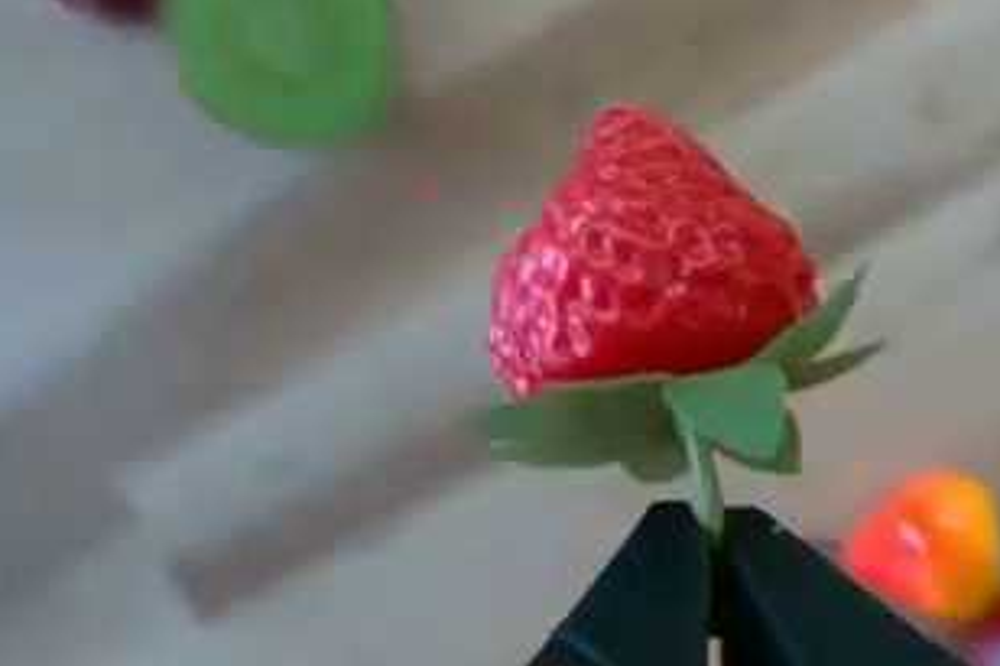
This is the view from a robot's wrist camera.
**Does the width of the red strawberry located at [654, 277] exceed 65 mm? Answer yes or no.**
No.

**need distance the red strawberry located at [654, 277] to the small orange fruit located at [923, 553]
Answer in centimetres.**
It's about 15.8 cm.

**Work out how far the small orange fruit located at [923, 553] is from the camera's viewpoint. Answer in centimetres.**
Roughly 23.0 cm from the viewpoint.

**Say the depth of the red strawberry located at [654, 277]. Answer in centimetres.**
Close to 9.5 cm.

